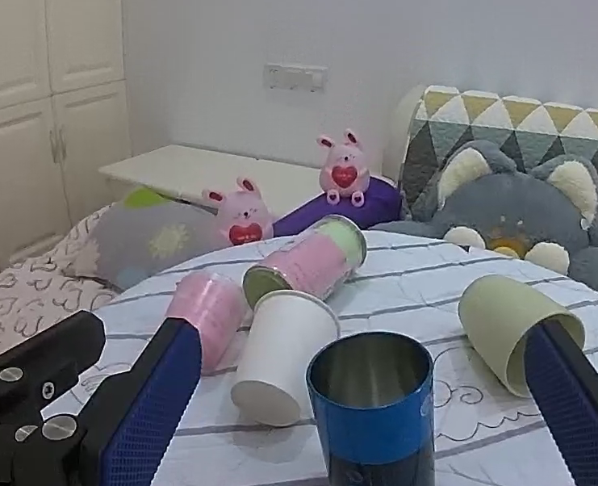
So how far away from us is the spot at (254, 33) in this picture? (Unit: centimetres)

Roughly 162.8 centimetres from the viewpoint.

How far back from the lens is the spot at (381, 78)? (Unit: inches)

It's 56.0 inches away.

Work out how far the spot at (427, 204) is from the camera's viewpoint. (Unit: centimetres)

Estimated at 113.7 centimetres.

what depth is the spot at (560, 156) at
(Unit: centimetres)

It's 100.2 centimetres away.

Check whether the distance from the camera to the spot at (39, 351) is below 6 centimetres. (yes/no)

No

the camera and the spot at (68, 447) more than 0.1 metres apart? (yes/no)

No

